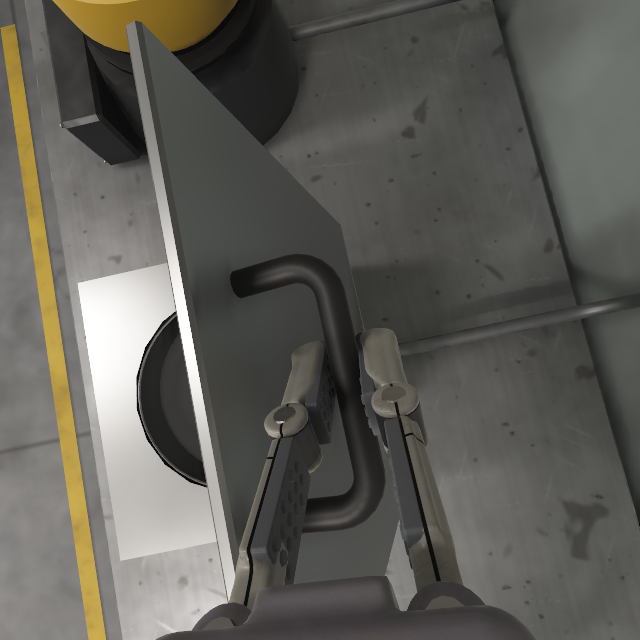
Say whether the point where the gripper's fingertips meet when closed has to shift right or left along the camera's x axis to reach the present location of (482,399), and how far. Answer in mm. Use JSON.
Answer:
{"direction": "right", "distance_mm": 197}

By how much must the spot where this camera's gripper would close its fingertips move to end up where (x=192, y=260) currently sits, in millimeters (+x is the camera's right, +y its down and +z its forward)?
(-46, -37, -11)

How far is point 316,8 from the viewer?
56.7 cm

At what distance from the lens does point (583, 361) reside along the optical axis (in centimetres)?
50.5

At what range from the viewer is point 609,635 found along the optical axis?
47.5cm

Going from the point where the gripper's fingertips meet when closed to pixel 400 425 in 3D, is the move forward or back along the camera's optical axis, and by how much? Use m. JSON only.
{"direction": "back", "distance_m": 0.036}

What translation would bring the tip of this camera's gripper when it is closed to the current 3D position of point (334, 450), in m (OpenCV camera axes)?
(-0.001, 0.045, 0.068)

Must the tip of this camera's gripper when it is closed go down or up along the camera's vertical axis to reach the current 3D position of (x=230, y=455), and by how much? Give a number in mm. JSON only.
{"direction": "down", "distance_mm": 19}

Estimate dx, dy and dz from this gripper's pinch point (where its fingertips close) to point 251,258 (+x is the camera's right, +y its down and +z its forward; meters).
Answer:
(-0.035, -0.043, 0.029)

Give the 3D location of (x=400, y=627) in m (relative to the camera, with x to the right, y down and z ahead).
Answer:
(0.010, 0.037, 0.048)

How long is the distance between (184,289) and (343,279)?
20.4 cm

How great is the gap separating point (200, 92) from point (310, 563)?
0.577ft

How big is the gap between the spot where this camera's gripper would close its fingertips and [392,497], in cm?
20.3

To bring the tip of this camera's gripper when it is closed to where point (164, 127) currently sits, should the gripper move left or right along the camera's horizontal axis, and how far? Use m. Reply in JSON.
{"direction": "left", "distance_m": 0.055}

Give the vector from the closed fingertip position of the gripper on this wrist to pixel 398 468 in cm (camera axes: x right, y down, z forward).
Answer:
(0.7, 1.1, -4.7)

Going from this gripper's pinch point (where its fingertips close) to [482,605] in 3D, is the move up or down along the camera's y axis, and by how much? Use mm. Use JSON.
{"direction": "down", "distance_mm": 16}

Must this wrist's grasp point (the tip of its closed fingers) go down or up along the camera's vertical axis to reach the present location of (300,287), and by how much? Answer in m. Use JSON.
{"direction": "up", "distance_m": 0.036}

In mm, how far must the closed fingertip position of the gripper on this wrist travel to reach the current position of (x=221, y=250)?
60

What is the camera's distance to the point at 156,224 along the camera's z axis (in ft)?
1.812

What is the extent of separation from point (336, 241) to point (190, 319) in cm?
21.9
